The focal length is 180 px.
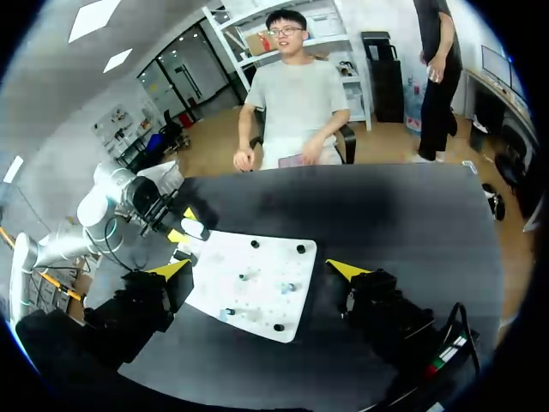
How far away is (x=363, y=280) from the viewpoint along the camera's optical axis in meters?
0.067

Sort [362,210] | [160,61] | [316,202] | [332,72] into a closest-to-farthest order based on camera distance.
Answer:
1. [362,210]
2. [316,202]
3. [332,72]
4. [160,61]

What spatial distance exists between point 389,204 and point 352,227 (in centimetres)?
8.1

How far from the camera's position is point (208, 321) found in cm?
24.2

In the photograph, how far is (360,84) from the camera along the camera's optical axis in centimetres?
129.5

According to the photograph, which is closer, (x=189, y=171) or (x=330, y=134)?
(x=330, y=134)

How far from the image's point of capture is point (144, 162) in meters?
2.447

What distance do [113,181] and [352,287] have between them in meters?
0.480

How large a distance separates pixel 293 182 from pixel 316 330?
0.286 m

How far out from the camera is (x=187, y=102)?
4073 millimetres

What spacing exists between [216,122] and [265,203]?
384.5 centimetres

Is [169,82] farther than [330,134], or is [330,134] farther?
[169,82]

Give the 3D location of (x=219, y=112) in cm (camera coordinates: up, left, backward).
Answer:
(227.4, 117.0, -419.0)

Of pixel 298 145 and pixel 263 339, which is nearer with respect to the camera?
pixel 263 339

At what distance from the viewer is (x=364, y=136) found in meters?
1.569

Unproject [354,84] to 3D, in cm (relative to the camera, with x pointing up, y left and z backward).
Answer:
(122.9, -95.4, -146.4)

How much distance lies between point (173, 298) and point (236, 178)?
1.361 feet

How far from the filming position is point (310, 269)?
24.2 cm

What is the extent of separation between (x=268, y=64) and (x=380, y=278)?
1075 millimetres

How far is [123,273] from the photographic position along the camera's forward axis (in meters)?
0.401

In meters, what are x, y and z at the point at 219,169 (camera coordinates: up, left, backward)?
(0.380, 0.561, -2.178)

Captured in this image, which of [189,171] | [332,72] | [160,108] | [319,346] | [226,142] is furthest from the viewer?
[160,108]

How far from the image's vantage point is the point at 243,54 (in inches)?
55.32
